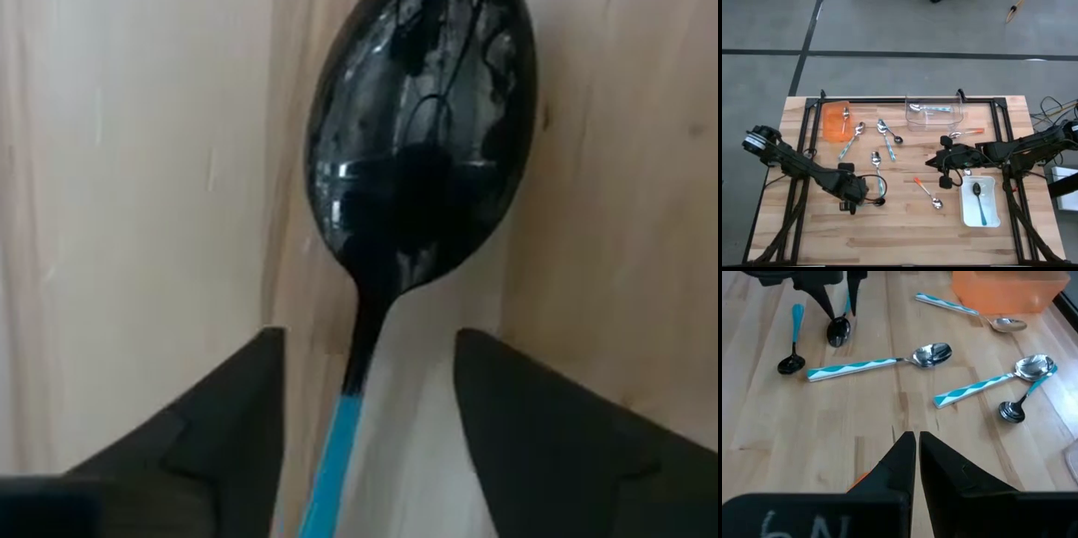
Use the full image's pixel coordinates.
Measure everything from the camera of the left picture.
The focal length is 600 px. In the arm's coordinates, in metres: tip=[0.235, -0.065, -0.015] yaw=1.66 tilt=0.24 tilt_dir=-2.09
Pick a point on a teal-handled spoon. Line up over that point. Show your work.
Teal-handled spoon: pixel (417, 123)
Spot straight below the gripper: (374, 353)
Offset right in the image ≈ 0.008 m
Offset up in the image ≈ 0.041 m
Image right, in the arm's axes = (cos(yaw), sin(yaw)) = (cos(1.66), sin(1.66)) = (-0.089, 0.996)
Image up, in the arm's axes = (-sin(yaw), cos(yaw)) = (-0.996, -0.089)
Move = offset right × image right + offset up × image up = 0.008 × (-0.089, 0.996) + 0.041 × (-0.996, -0.089) = (-0.042, 0.004) m
Goal = tip + move = (0.235, -0.065) + (-0.042, 0.004) = (0.193, -0.061) m
Length of the move = √((-0.042)² + 0.004²) = 0.042 m
Already lined up (within 0.02 m)? 0.042 ≥ 0.02, so no
